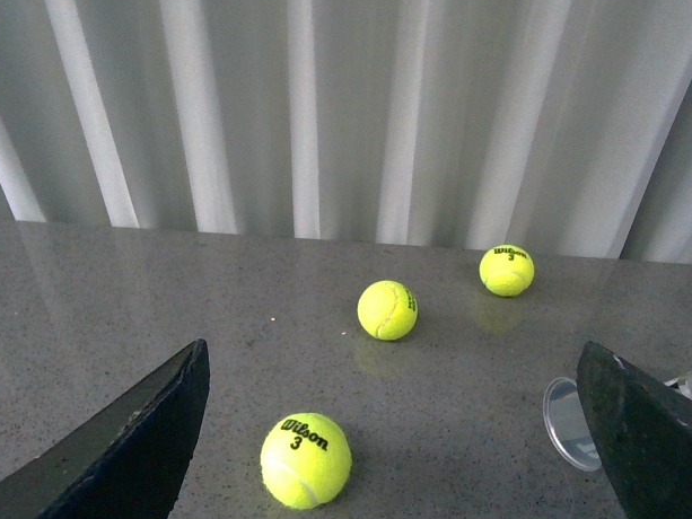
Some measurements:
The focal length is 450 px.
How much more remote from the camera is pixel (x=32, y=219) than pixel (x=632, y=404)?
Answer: approximately 65.0 cm
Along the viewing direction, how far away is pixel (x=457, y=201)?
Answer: approximately 69.8 cm
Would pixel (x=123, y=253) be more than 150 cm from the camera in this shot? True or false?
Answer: false
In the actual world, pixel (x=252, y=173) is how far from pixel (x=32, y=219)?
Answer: approximately 37.8 cm
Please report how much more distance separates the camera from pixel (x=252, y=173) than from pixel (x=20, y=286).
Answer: approximately 11.2 cm
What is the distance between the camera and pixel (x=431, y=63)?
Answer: approximately 56.6 cm
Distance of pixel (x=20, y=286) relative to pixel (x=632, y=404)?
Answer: approximately 68.1 cm
